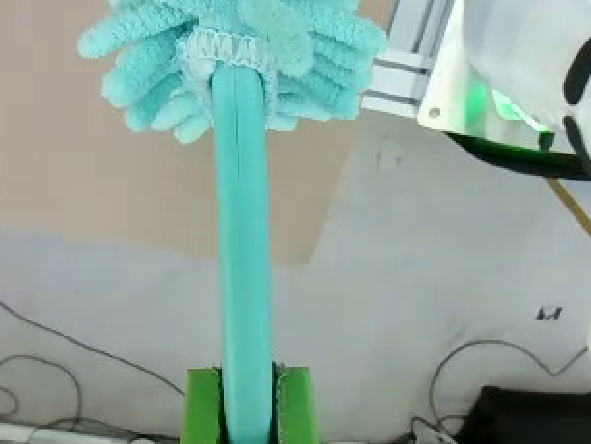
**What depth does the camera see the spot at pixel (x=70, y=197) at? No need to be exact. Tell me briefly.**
48 cm from the camera.

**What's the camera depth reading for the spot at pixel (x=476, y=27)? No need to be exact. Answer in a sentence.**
I'd estimate 57 cm.

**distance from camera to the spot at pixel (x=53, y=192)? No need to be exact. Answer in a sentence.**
The spot at pixel (x=53, y=192) sits about 47 cm away.

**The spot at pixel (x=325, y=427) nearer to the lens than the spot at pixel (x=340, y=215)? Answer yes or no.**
no

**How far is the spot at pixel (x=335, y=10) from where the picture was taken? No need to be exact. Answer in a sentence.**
The camera is 14 cm from the spot at pixel (x=335, y=10).

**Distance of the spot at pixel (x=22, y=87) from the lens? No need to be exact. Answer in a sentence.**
Its depth is about 43 cm.

